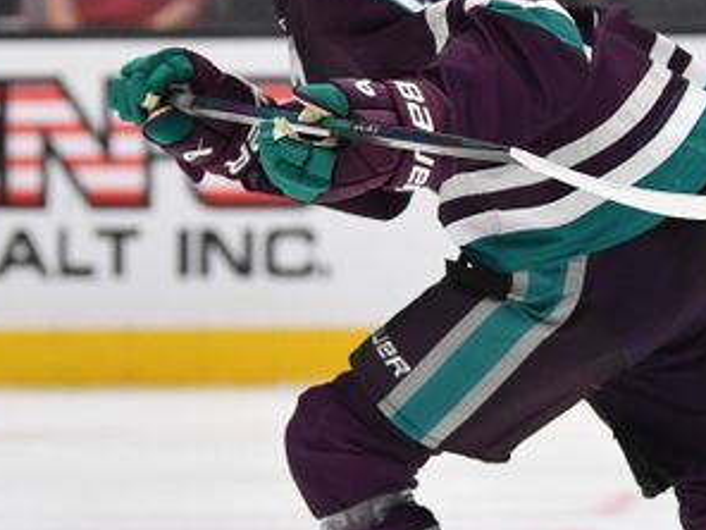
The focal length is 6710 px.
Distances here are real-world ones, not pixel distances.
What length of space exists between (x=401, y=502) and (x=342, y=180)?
759mm

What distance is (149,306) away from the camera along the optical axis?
17.2m

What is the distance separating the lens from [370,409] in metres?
6.69

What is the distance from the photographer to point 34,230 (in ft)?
56.5

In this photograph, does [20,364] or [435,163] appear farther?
[20,364]

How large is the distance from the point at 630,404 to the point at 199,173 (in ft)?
2.14

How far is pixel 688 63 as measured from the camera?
682 cm

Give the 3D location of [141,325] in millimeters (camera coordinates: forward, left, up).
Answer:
(17265, 543, -156)

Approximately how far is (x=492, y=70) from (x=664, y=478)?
793 millimetres

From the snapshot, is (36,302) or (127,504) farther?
(36,302)

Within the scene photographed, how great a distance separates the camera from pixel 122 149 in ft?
56.5

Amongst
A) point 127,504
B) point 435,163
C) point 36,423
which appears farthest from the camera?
point 36,423

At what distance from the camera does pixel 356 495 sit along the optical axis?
670cm

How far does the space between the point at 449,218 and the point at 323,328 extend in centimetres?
1061

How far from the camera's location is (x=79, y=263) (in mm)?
17239

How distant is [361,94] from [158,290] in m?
11.3

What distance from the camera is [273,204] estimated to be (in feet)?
56.5

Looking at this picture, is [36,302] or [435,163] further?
[36,302]

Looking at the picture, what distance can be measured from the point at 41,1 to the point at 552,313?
10.7m

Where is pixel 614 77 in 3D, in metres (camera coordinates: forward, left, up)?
(6.58, -0.26, 0.18)

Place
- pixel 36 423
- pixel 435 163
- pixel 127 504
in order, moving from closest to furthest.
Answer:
pixel 435 163 → pixel 127 504 → pixel 36 423

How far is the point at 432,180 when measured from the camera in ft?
20.9

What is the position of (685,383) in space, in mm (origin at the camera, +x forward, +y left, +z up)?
(6802, -338, -120)
